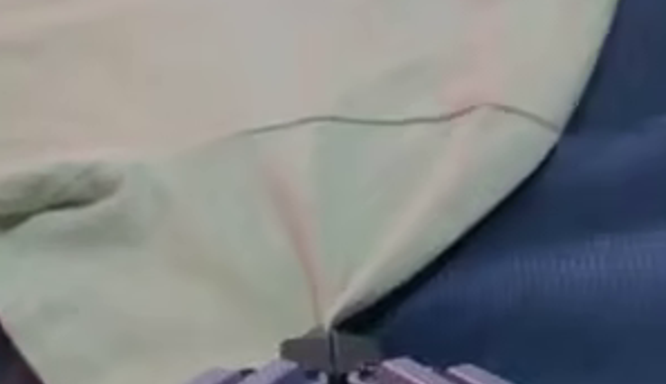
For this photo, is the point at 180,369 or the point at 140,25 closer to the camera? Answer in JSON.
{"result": "point at 180,369"}
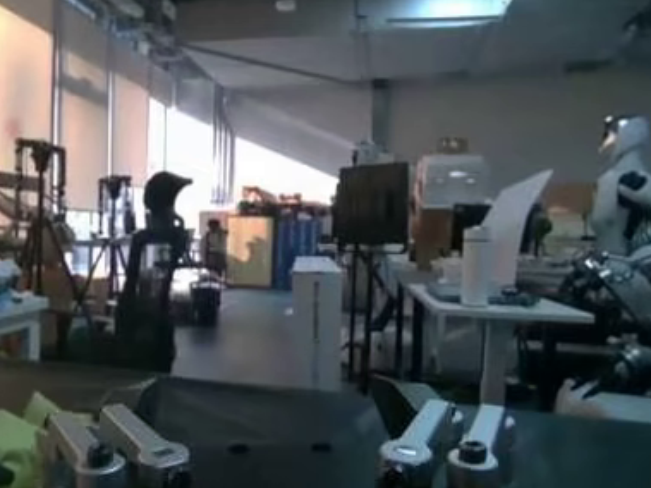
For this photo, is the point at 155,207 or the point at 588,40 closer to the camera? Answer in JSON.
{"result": "point at 155,207"}
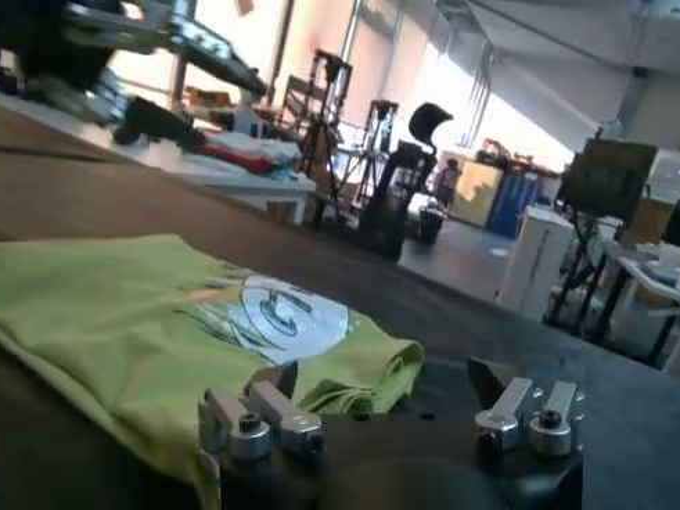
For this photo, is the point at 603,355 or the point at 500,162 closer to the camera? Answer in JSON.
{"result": "point at 603,355"}
